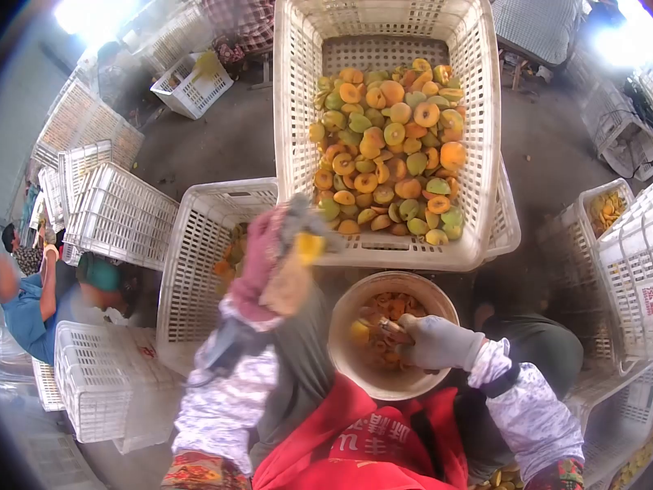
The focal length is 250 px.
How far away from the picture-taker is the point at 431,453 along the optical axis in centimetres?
24.4

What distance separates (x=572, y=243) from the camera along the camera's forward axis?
0.429m

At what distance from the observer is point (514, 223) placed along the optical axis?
1.329 feet

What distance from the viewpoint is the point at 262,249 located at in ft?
0.808

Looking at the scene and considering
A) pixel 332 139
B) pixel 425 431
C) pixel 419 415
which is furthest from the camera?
pixel 332 139

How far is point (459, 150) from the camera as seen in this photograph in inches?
15.81

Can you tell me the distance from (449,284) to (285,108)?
24.29 inches

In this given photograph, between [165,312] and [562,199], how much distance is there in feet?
4.702

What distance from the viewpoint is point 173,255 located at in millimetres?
622

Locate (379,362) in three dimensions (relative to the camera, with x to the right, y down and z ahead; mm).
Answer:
(152, 345, 669)

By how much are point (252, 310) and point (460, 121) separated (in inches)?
18.09

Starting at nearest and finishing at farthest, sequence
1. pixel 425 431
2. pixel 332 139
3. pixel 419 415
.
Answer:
1. pixel 425 431
2. pixel 419 415
3. pixel 332 139

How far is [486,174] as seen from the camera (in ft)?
1.080

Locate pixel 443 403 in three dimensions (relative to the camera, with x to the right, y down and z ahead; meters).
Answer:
(0.195, 0.272, 0.333)

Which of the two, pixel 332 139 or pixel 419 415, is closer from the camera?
pixel 419 415

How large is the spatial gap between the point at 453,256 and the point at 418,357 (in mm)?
208

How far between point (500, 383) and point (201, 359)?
0.356m

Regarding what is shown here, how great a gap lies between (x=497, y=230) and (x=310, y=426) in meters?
0.559

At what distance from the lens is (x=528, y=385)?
0.185 metres

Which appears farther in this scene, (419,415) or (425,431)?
(419,415)

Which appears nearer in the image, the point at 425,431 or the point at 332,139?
the point at 425,431

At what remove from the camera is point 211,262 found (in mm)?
784

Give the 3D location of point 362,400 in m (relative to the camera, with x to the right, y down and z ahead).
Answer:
(0.058, 0.269, 0.374)
